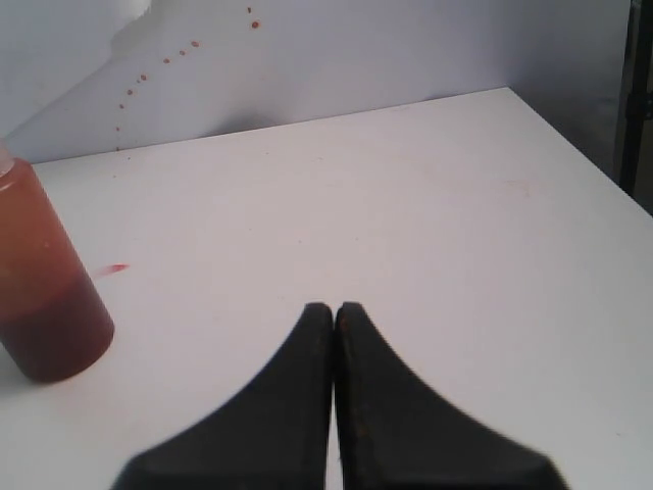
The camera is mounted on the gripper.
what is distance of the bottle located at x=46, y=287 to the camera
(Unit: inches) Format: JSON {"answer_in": 13.8}
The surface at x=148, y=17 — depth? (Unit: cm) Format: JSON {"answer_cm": 64.2}
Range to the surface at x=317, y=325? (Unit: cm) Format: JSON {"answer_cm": 10.3}
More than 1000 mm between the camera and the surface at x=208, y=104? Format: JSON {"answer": false}
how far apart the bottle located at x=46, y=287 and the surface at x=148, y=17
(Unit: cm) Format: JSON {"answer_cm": 42.3}
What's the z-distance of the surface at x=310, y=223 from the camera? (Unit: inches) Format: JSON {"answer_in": 19.7}
